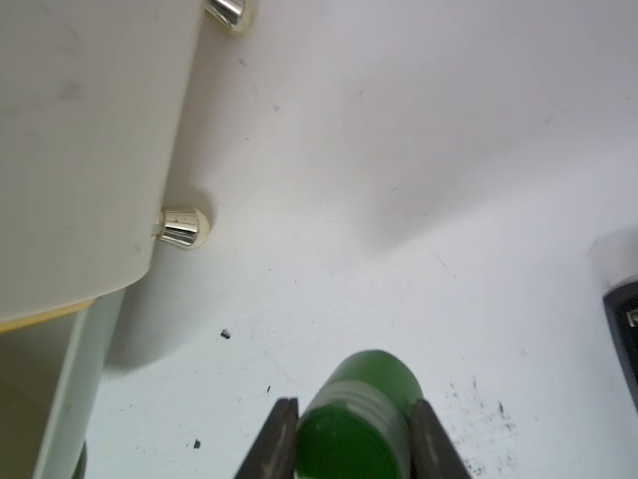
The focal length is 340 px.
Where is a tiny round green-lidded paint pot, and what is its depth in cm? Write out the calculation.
Position in the image: (354, 422)
Edge pixels: (298, 428), (409, 445)
Apparent span = √((409 - 298)² + (445 - 428)²) = 112 px
Physical span ≈ 2.6 cm
Depth = focal length × physical span / apparent span = 340 × 2.6 / 112 = 7.9 cm
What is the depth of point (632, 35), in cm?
16.5
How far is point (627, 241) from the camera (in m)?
0.163
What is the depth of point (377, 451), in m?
0.074
